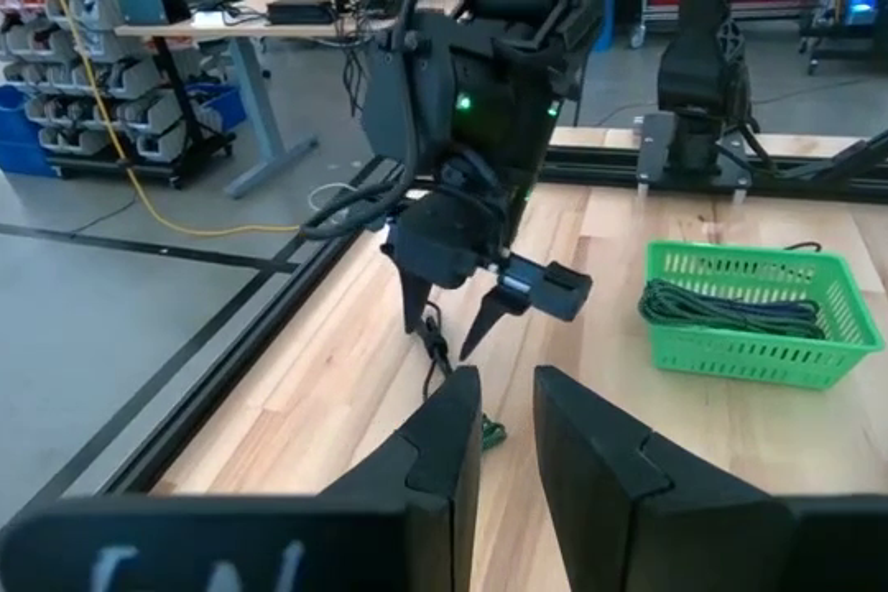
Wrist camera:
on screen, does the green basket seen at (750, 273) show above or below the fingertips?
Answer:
above
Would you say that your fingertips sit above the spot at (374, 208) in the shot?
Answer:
no
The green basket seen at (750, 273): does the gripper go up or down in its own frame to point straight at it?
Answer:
down
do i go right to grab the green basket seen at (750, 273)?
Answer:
yes
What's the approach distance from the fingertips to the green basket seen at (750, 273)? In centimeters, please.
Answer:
33.8
